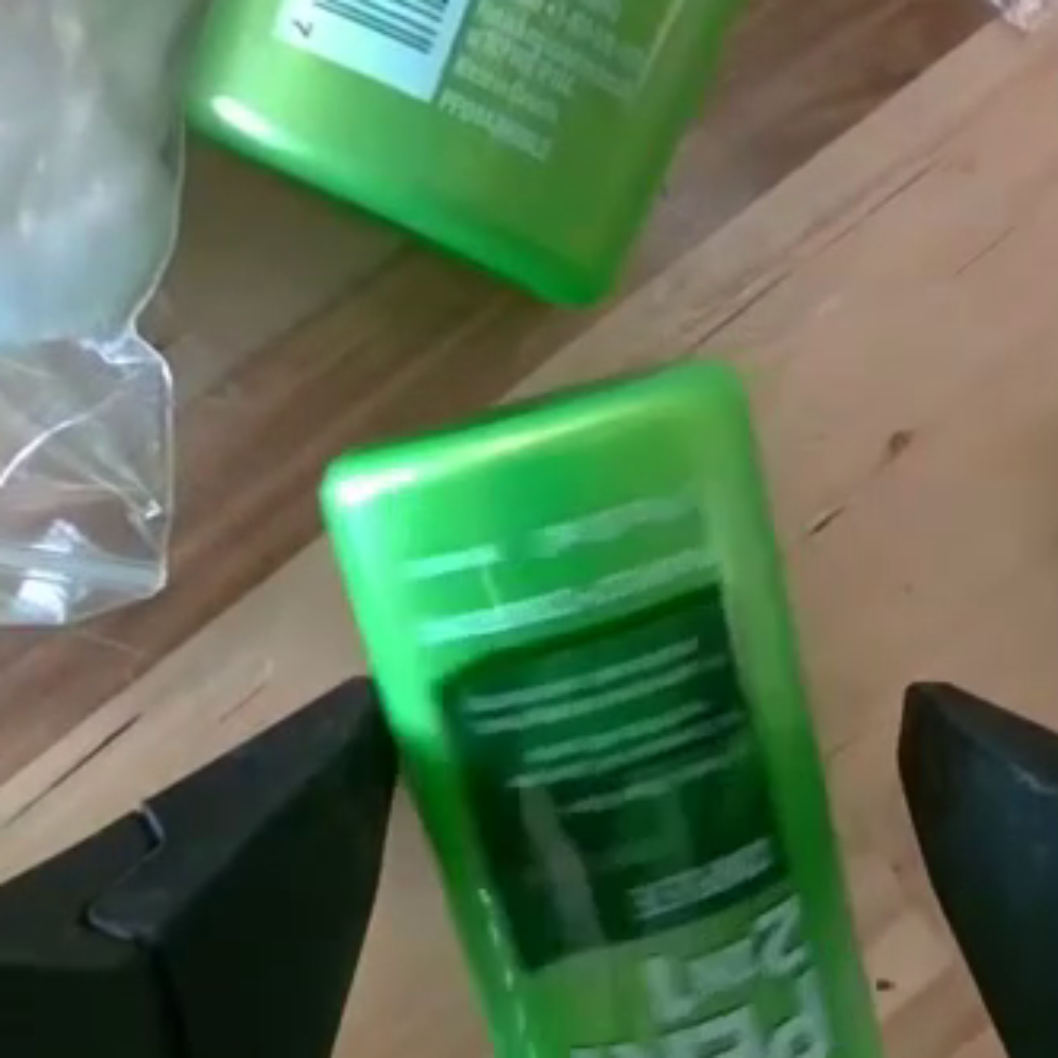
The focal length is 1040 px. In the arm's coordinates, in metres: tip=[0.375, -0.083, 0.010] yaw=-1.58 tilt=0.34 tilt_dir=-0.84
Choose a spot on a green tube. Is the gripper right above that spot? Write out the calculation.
Green tube: at (594, 766)
Spot straight below the gripper: (646, 733)
Error right in the image ≈ -0.012 m
Error up in the image ≈ 0.004 m
Image right, in the arm's axes = (cos(yaw), sin(yaw)) = (cos(-1.58), sin(-1.58)) = (-0.009, -1.000)
Image up, in the arm's axes = (-sin(yaw), cos(yaw)) = (1.000, -0.009)
Move = error right · image right + error up · image up = -0.012 · (-0.009, -1.000) + 0.004 · (1.000, -0.009) = (0.004, 0.012) m
Target = tip + move = (0.375, -0.083) + (0.004, 0.012) = (0.379, -0.071) m
Distance to move = √(0.004² + 0.012²) = 0.013 m
Lined up (within 0.02 m)? 0.013 < 0.02, so yes
